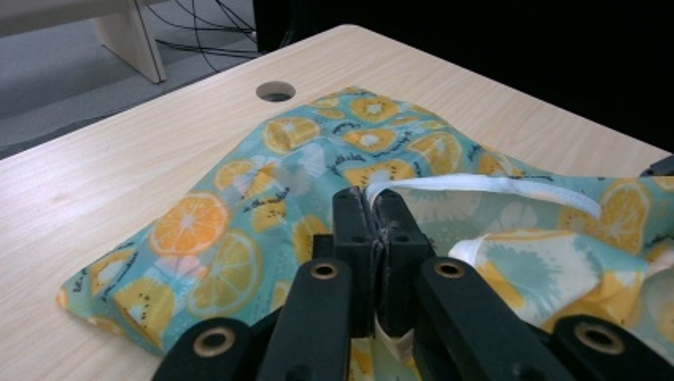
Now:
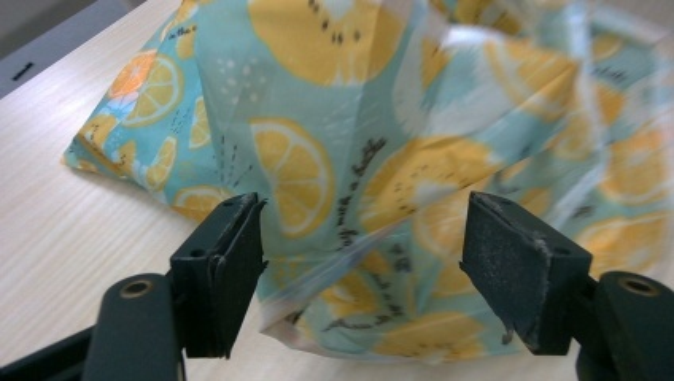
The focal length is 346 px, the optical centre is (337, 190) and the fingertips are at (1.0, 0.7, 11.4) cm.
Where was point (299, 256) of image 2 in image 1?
out of view
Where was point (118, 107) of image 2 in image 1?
[173, 274]
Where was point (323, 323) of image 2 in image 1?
out of view
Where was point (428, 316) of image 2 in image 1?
out of view
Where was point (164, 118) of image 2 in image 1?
[245, 306]
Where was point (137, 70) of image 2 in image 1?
[190, 221]
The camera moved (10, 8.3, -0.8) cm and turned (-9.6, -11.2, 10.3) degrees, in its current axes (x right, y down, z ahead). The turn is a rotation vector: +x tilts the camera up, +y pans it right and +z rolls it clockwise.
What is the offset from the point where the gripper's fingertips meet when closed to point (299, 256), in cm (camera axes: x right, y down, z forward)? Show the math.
Match in image 1: out of view, so can't triangulate
Depth ≈ 10.4 cm
Right of the camera = (x - centre x) × depth / focal length = (299 - 337) × 10.4 / 346 = -1.1 cm
Down from the camera = (y - centre y) × depth / focal length = (256 - 190) × 10.4 / 346 = 2.0 cm
Offset = (right, down, depth) - fingertips = (-1.1, 2.0, 10.4) - (1.0, 0.7, 11.4) = (-2.1, 1.3, -1.0) cm
Would closing now pinch that exact spot? maybe
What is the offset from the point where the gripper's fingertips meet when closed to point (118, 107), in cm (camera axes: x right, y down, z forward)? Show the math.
Match in image 1: (173, 274)
Lens distortion: small
Corrected for the turn = (173, 274) rotated by (9.6, 11.2, -10.3) degrees = (264, 231)
Disparity in x = 264 - 118 = 146 px
Pixels from centre = 264 - 337 = -73 px
Depth = (focal length × move right - pixels from centre × move ahead) / disparity = (346 × 10 - (-73) × (-0.8)) / 146 = (3460 - 58.4) / 146 = 3401.6 / 146 = 23.3 cm
Right of the camera ≈ -14.9 cm
Down from the camera ≈ -5.7 cm
Offset = (right, down, depth) - fingertips = (-14.9, -5.7, 23.3) - (1.0, 0.7, 11.4) = (-15.9, -6.4, 11.9) cm
Would closing now pinch that exact spot? no
